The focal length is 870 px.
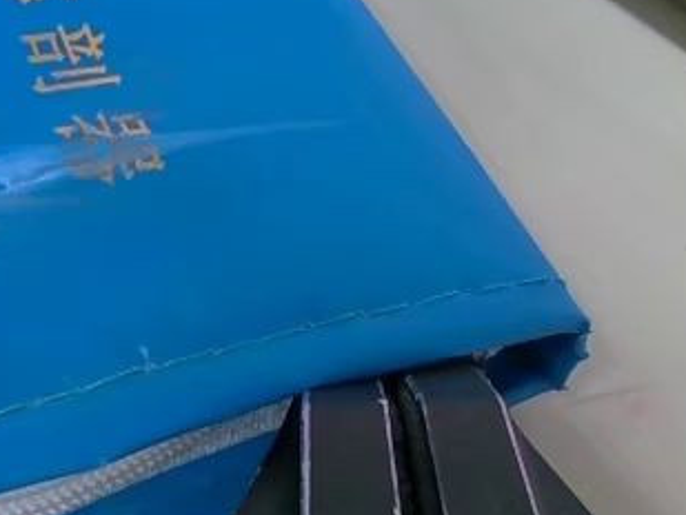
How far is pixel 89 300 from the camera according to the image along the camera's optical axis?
3.39 inches

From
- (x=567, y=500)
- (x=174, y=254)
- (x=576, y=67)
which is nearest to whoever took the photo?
(x=567, y=500)

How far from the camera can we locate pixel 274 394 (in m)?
0.079

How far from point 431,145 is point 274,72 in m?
0.023

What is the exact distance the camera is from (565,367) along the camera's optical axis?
0.339 ft

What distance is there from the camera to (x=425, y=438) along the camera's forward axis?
73 mm

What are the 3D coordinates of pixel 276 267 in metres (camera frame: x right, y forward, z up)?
(-0.007, 0.090, -0.001)

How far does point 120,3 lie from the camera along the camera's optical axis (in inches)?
4.73

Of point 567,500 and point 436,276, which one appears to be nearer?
point 567,500

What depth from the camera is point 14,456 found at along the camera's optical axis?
0.075 m

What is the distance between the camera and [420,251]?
0.095 meters

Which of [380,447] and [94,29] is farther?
[94,29]

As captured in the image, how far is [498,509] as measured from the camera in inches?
2.54

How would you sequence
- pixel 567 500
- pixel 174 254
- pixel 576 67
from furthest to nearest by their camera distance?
pixel 576 67 > pixel 174 254 > pixel 567 500

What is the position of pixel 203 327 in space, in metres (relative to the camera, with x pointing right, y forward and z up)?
(-0.014, 0.084, -0.007)

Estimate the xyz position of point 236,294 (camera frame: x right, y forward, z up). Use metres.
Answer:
(-0.011, 0.087, -0.004)

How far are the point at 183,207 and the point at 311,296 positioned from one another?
0.019 metres

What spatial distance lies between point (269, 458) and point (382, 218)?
1.29 inches

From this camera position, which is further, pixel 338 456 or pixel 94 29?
pixel 94 29

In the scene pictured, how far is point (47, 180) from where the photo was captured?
0.097 meters

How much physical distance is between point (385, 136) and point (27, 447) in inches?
2.30
